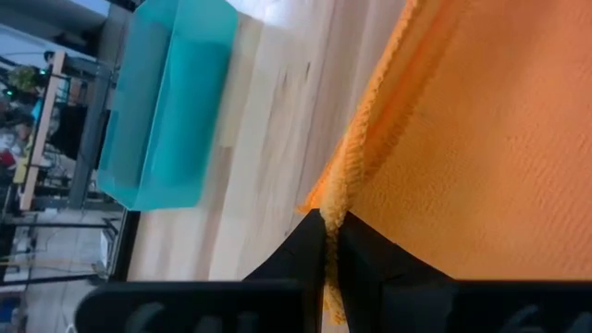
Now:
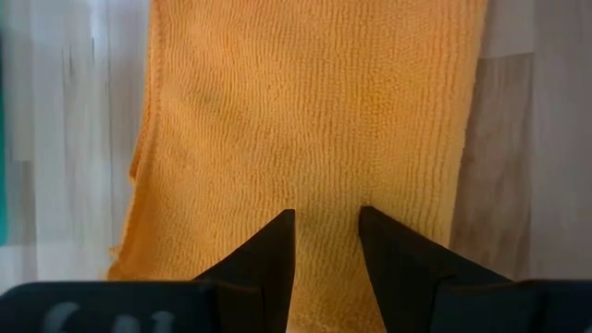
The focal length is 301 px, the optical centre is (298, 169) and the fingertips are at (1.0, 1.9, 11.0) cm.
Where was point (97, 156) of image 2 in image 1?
[293, 149]
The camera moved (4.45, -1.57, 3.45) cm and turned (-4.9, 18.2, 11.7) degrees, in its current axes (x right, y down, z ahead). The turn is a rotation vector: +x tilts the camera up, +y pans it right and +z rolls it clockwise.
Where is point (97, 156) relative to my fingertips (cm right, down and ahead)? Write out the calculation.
In image 1: (293, 149)
Lens distortion: small
With the camera's turn undone = (293, 149) rotated by (4.9, -18.2, -11.7) degrees = (186, 133)
Parallax in x = 186 - 97 = 89 px
Pixels from centre = 186 - 298 = -112 px
Depth = (focal length × move right - pixels from centre × move ahead) / parallax = (301 × 4.45 - (-112) × 3.45) / 89 = (1339.45 - (-386.4)) / 89 = 1725.85 / 89 = 19.4 cm
Right of the camera ≈ -13.1 cm
Down from the camera ≈ -0.8 cm
From the fingertips = (right, down, depth) - fingertips = (-13.1, -0.8, 19.4) - (1.0, 1.9, 11.0) = (-14.1, -2.7, 8.4) cm
Between the fingers? no
